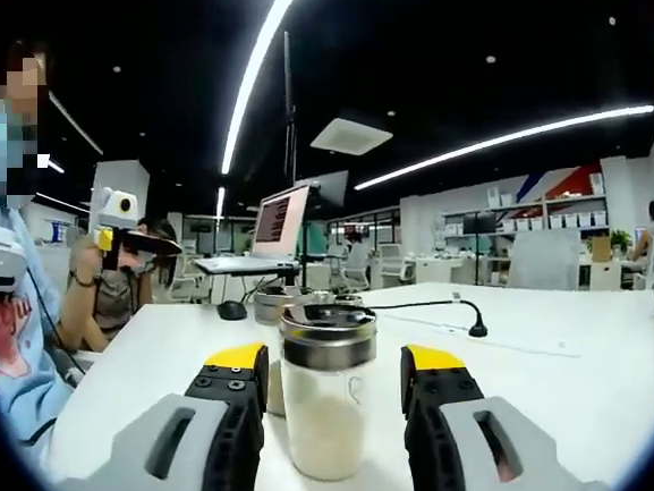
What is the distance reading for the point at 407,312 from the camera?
573 millimetres

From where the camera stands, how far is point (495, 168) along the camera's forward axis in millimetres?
4113

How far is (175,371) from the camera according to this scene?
230mm

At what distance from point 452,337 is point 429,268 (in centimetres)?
322.9

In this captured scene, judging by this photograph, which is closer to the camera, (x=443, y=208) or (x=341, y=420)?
(x=341, y=420)

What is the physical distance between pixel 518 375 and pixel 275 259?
690 mm

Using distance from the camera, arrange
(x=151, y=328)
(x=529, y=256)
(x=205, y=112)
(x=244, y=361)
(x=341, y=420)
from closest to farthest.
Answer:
1. (x=244, y=361)
2. (x=341, y=420)
3. (x=151, y=328)
4. (x=529, y=256)
5. (x=205, y=112)

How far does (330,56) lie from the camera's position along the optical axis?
1770 millimetres

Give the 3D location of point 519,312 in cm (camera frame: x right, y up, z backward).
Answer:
(47.2, -17.0, -43.0)

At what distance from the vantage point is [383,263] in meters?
3.982

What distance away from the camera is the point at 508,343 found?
0.941ft

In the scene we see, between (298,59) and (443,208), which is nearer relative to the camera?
(298,59)

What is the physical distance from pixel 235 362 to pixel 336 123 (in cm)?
315.8

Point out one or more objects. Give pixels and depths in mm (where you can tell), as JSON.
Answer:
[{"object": "mouse", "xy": [232, 309], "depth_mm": 509}, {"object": "laptop", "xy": [277, 223], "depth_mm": 802}, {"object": "clear seasoning bottle", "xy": [325, 405]}, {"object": "white table", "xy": [566, 354]}]

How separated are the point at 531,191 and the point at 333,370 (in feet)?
17.941

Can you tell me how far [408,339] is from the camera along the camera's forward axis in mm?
383

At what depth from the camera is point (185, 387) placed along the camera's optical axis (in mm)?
202

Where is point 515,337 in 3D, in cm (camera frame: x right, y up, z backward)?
(32.8, -16.6, -30.1)
